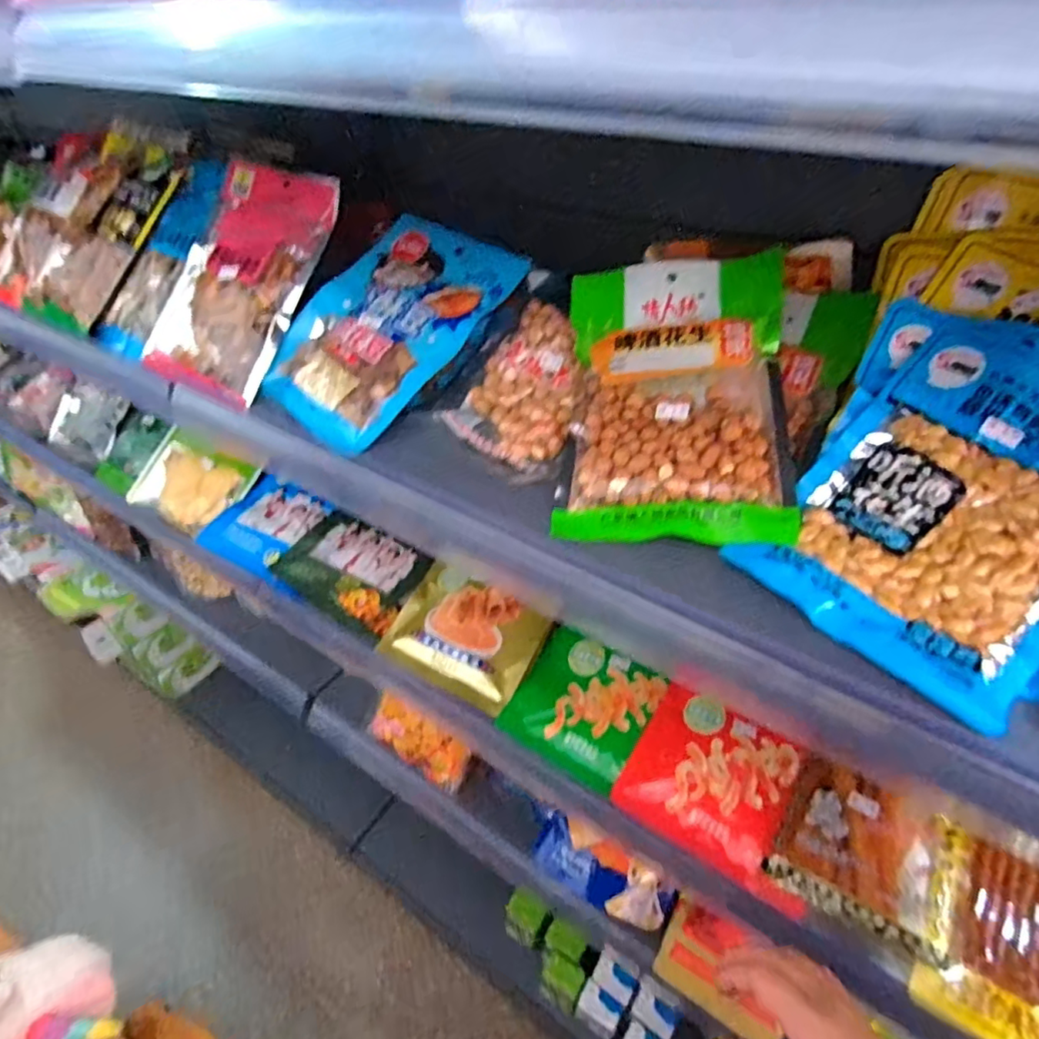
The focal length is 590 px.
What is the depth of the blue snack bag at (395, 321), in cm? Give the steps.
Edge pixels: (472, 237), (294, 420)
True size ≈ 23.3 cm
Size in pixels = √((472 − 294)² + (420 − 237)²) = 255 px
Distance = focal length × true size ÷ size in pixels = 590 × 23.3 ÷ 255 = 53.9 cm
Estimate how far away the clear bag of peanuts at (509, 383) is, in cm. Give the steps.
Edge pixels: (566, 316), (462, 441)
True size ≈ 14.0 cm
Size in pixels = √((566 − 462)² + (441 − 316)²) = 163 px
Distance = focal length × true size ÷ size in pixels = 590 × 14.0 ÷ 163 = 50.7 cm
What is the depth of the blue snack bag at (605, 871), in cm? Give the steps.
Edge pixels: (540, 831), (669, 914)
True size ≈ 18.5 cm
Size in pixels = √((669 − 540)² + (914 − 831)²) = 153 px
Distance = focal length × true size ÷ size in pixels = 590 × 18.5 ÷ 153 = 71.3 cm
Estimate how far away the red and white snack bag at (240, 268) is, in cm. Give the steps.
Edge pixels: (294, 172), (193, 388)
True size ≈ 22.6 cm
Size in pixels = √((294 − 193)² + (388 − 172)²) = 238 px
Distance = focal length × true size ÷ size in pixels = 590 × 22.6 ÷ 238 = 56.0 cm
